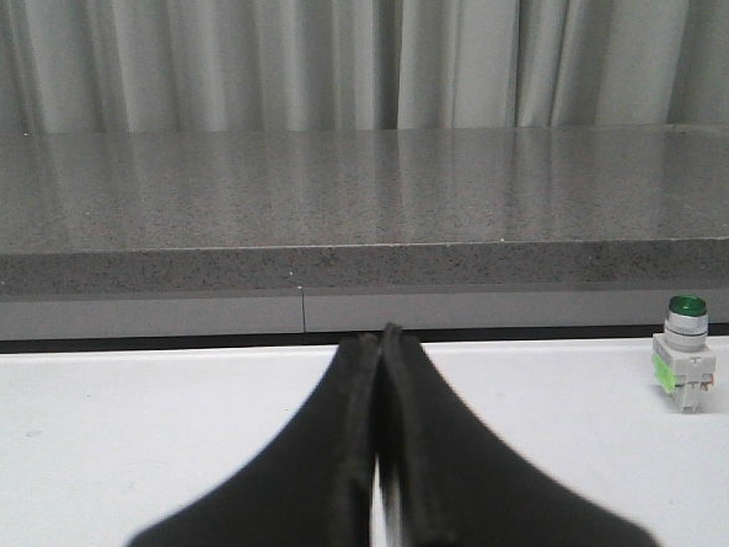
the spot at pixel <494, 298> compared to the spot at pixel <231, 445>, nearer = the spot at pixel <231, 445>
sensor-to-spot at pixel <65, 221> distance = 60.1 centimetres
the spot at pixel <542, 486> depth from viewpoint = 6.9 centimetres
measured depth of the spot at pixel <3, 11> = 105.7 centimetres
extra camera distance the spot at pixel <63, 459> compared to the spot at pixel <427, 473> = 34.8 centimetres
